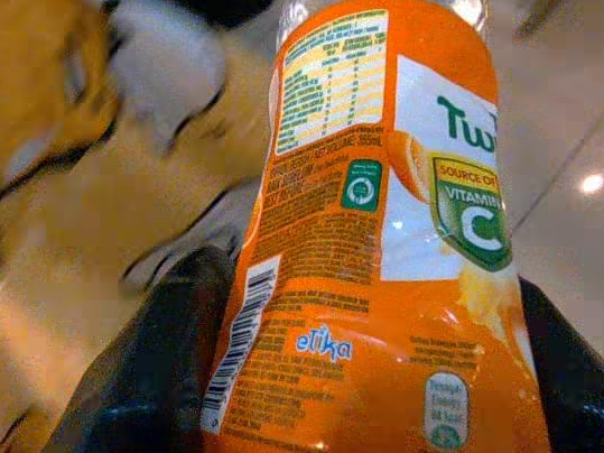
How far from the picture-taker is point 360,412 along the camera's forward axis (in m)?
0.057

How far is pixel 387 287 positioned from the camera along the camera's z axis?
0.063 metres

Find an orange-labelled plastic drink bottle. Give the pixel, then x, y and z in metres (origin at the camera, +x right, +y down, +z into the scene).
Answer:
(387,264), at (0.012, 0.005, 0.064)

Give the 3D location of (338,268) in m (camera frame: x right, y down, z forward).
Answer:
(0.005, 0.006, 0.065)

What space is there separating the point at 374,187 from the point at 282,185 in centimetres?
1.8

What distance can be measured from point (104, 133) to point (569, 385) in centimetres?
25.7

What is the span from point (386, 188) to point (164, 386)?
42 mm

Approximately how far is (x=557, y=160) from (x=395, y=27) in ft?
2.544

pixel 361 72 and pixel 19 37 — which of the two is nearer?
pixel 361 72

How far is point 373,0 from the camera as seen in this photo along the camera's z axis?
8.7cm

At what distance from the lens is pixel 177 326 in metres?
0.067

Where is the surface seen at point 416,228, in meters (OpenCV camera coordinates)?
(0.017, 0.000, 0.067)

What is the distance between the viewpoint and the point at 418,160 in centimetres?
7.2

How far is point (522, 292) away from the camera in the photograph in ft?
0.240

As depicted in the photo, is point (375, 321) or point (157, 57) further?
point (157, 57)

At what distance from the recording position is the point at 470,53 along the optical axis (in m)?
0.086

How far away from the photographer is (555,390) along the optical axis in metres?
0.061

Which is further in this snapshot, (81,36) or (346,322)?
(81,36)
